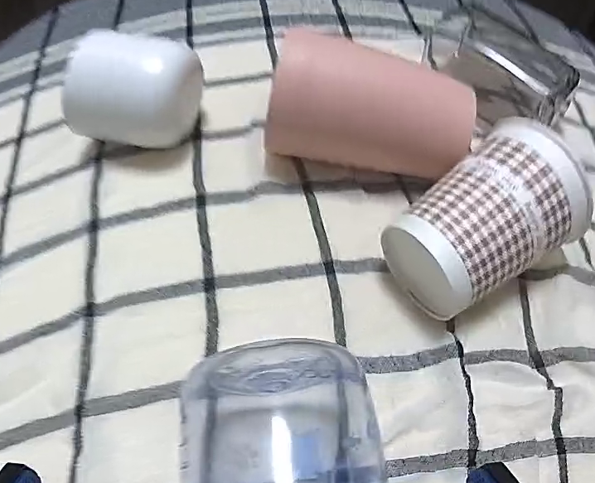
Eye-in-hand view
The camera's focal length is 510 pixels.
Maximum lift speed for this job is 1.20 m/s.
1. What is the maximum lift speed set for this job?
The maximum lift speed is 1.20 m/s.
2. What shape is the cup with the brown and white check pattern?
It is a round cup that tapers, wider at one end than the other.
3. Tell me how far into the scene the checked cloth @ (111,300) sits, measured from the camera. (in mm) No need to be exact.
237 mm
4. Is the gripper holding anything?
No, the visible gripper tips don't appear to be holding anything.
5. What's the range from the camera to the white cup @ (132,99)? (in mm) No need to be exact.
255 mm
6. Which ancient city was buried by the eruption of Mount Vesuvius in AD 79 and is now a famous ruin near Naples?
Pompeii was buried by that eruption.
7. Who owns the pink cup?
The photo can't show who owns the pink cup.
